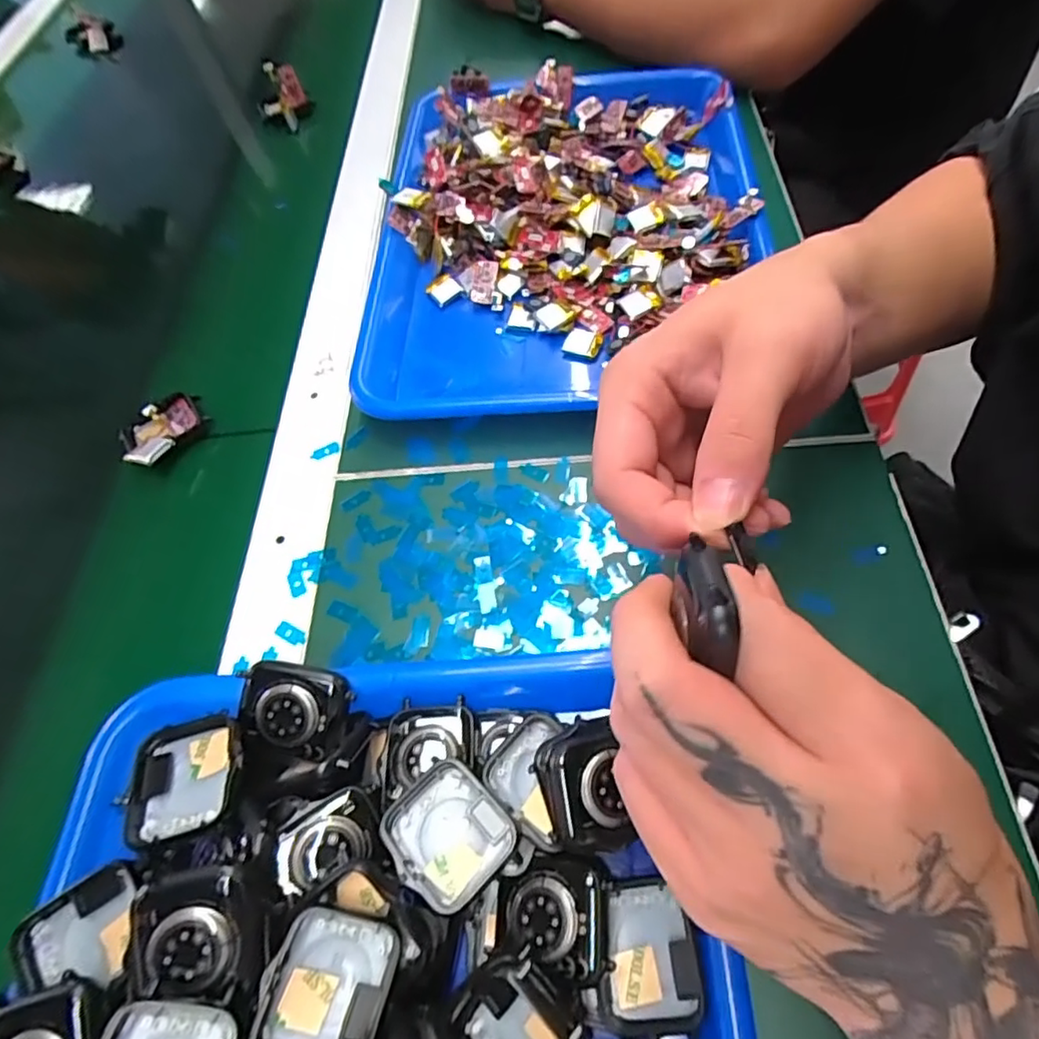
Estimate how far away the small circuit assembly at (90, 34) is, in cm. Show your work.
Edges: (64, 38), (123, 38)
Actual size ≈ 6.3 cm
Size in the image = 123 - 64 = 59 px
Focal length ≈ 600 px
Distance from the camera = focal length * actual size / size in the image = 600 * 6.3 / 59 = 64.1 cm
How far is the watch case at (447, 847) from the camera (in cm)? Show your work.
Edges: (401, 883), (494, 798)
Actual size ≈ 4.6 cm
Size in the image = sqrt((494 - 401)^2 + (883 - 798)^2) = 126 px
Distance from the camera = focal length * actual size / size in the image = 600 * 4.6 / 126 = 21.9 cm
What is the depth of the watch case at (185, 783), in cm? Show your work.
Edges: (229, 718), (132, 848)
Actual size ≈ 6.2 cm
Size in the image = sqrt((229 - 132)^2 + (848 - 718)^2) = 162 px
Distance from the camera = focal length * actual size / size in the image = 600 * 6.2 / 162 = 23.0 cm
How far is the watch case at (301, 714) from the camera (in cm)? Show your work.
Edges: (242, 695), (347, 716)
Actual size ≈ 4.4 cm
Size in the image = sqrt((347 - 242)^2 + (716 - 695)^2) = 107 px
Distance from the camera = focal length * actual size / size in the image = 600 * 4.4 / 107 = 24.7 cm
